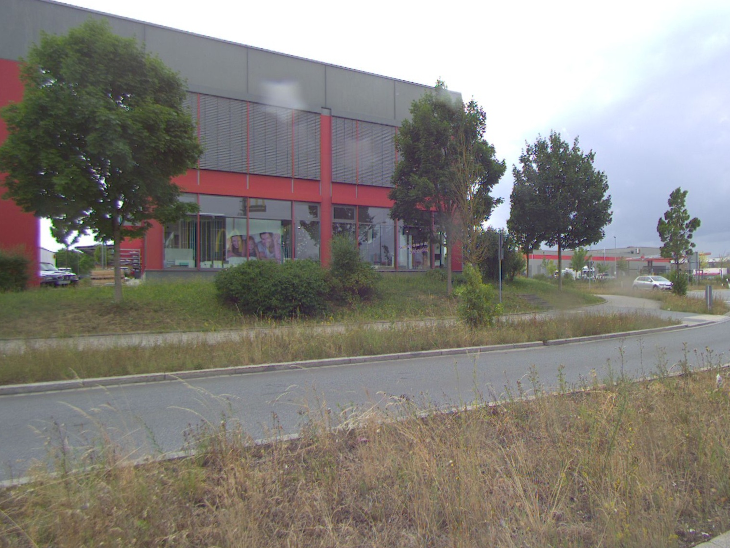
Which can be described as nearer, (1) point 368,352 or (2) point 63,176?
(1) point 368,352

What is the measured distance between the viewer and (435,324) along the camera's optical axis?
1080 centimetres

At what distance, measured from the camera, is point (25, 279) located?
18.9 meters

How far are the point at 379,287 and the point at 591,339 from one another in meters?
10.1

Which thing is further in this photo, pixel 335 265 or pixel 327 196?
pixel 327 196

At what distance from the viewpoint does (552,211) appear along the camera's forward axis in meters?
22.6

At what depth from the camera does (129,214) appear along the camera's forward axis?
1530 centimetres

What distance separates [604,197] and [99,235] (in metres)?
21.9

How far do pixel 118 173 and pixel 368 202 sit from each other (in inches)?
575

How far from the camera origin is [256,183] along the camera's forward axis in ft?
78.6

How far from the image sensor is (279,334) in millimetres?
9736

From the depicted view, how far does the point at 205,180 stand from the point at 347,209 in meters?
9.82

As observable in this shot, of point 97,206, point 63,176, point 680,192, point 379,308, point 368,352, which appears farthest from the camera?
point 680,192

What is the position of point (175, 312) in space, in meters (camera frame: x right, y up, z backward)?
(-5.72, -1.13, -15.01)

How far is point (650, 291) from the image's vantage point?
26.6 m

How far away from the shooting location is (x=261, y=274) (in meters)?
15.6

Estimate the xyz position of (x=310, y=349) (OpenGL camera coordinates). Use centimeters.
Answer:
(-105, -143, -944)

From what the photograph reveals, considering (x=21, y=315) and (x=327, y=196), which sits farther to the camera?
(x=327, y=196)

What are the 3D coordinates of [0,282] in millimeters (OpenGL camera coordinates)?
(-13107, -298, -18371)

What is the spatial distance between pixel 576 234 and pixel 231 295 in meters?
16.7

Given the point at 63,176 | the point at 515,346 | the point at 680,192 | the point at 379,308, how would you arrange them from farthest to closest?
1. the point at 680,192
2. the point at 379,308
3. the point at 63,176
4. the point at 515,346

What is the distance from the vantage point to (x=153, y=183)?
47.6 ft

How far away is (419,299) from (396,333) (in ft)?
28.3
